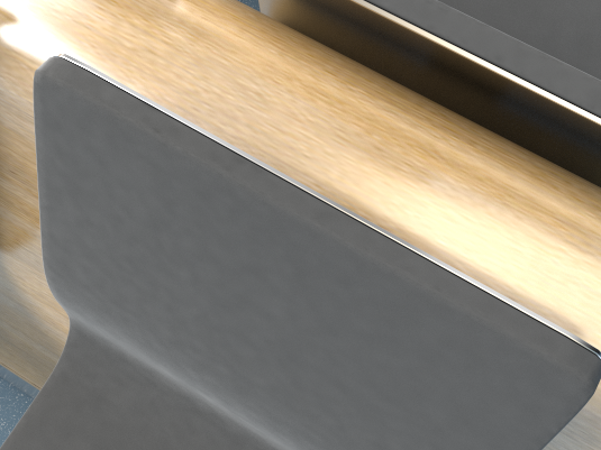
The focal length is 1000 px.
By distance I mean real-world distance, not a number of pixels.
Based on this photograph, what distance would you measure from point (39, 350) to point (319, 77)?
2.40ft

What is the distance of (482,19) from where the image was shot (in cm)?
135

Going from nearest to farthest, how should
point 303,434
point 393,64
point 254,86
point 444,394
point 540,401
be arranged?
point 540,401 < point 444,394 < point 254,86 < point 303,434 < point 393,64

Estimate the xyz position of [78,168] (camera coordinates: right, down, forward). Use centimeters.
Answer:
(-19, -5, 85)

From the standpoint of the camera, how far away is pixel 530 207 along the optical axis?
33.8 inches

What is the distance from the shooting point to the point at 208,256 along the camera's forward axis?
0.84m

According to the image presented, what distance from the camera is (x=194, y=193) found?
0.79 m

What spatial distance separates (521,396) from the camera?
76cm

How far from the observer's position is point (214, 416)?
116 cm

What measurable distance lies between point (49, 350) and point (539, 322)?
2.84 feet

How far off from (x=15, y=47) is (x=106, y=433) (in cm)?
51

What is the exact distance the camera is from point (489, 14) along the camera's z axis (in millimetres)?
1347

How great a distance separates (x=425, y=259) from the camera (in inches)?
29.2

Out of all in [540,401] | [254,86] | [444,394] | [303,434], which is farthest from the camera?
[303,434]

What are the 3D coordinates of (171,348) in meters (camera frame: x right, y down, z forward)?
(-0.13, 0.13, 1.00)

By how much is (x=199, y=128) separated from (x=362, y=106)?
0.58ft

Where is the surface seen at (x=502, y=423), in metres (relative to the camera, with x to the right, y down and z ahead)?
(0.16, 0.16, 0.79)

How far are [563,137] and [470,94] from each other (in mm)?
111

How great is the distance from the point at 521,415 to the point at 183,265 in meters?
0.31

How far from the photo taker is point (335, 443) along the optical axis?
3.14 ft

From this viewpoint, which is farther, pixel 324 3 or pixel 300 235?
pixel 324 3

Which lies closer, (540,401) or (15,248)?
(540,401)
